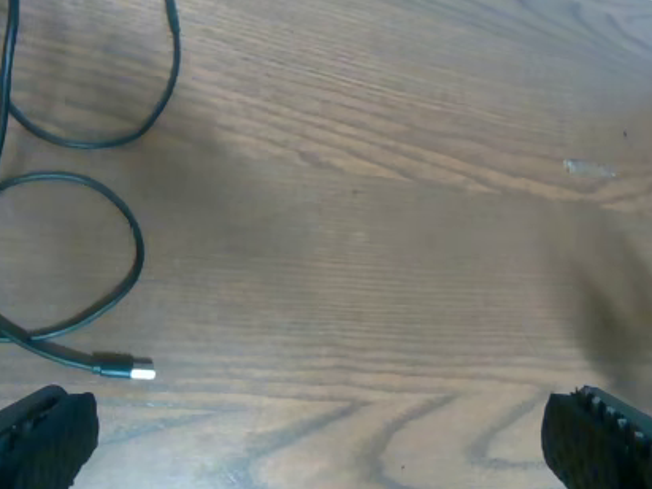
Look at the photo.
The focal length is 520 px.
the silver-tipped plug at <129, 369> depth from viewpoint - 30.9 cm
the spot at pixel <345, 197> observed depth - 41.7 cm
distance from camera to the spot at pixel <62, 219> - 32.0 cm
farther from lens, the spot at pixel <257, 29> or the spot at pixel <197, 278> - The spot at pixel <257, 29>
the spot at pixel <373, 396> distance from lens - 37.9 cm
